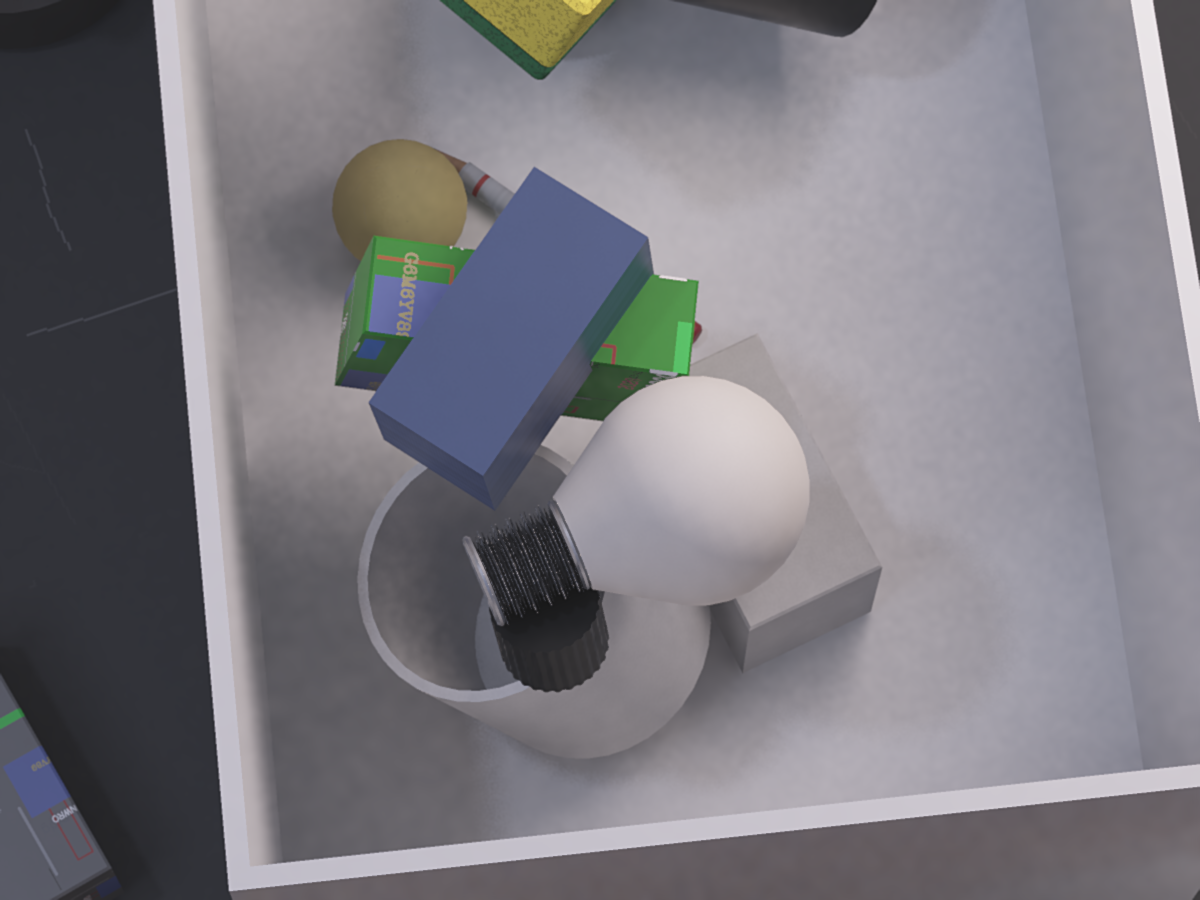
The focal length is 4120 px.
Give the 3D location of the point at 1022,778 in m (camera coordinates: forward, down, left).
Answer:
(1.188, 0.095, -0.122)

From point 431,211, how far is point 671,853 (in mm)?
255

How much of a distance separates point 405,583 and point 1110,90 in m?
0.237

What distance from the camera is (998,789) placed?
101.6 cm

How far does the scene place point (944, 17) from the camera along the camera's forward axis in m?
1.260

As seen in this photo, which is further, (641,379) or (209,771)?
(209,771)

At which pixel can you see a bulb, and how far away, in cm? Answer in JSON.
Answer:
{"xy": [662, 504], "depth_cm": 103.6}

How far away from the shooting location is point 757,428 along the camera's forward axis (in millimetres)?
1045

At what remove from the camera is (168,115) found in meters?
1.069

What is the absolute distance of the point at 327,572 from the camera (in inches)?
47.46

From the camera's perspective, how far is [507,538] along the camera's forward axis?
3.479 ft

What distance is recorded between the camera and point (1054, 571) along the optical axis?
3.960 feet

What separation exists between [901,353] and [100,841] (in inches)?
10.86

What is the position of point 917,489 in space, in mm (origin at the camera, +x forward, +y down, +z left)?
(1214, 12, -93)

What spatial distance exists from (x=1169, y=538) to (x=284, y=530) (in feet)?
0.873

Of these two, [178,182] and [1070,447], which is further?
[1070,447]

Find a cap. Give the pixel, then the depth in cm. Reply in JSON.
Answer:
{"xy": [554, 639], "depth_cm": 106.5}

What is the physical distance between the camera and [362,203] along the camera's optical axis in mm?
1202
